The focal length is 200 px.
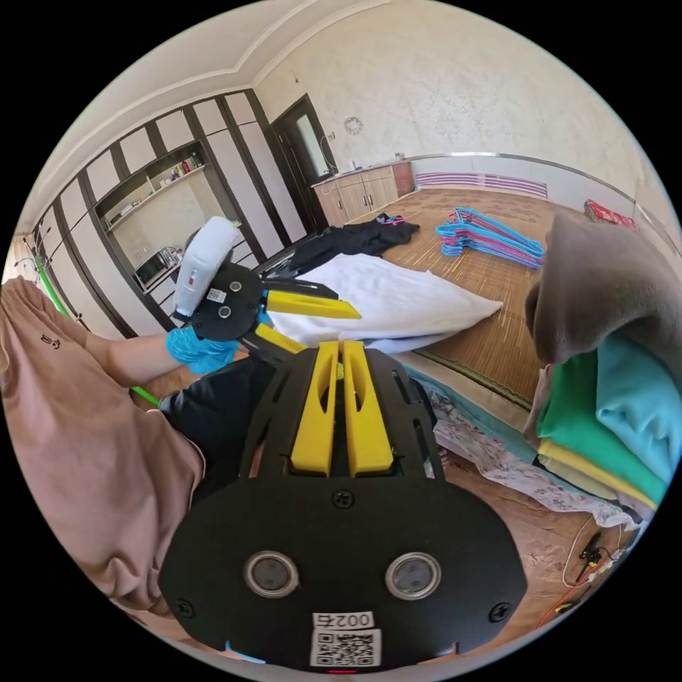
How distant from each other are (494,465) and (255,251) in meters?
3.36

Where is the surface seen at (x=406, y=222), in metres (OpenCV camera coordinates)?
(0.319, -0.626, 0.874)

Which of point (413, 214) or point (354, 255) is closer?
point (354, 255)

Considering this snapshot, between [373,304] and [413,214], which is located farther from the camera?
[413,214]

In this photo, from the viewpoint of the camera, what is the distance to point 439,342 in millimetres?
331

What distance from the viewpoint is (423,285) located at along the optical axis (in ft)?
1.41

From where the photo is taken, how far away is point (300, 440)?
65 mm

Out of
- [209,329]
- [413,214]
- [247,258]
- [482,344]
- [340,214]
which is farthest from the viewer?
[247,258]

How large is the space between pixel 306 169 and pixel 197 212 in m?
1.76

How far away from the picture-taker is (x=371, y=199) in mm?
1683

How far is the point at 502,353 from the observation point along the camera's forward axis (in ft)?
0.91

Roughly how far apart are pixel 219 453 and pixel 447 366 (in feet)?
1.27

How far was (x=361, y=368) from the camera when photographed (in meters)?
0.10

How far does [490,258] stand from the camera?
467mm

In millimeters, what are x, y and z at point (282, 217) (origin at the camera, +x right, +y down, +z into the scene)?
(-977, -2046, 2738)

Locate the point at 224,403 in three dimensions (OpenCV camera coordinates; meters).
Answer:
(-0.203, 0.098, 0.296)

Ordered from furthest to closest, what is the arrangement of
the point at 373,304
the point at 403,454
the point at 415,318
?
the point at 373,304 → the point at 415,318 → the point at 403,454

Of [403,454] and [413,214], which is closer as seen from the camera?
[403,454]

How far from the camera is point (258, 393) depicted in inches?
12.66

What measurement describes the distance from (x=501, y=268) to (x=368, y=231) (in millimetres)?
575

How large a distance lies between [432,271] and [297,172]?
331.0cm

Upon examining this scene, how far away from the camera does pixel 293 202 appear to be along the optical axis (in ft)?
9.01

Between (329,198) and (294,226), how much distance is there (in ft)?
3.95
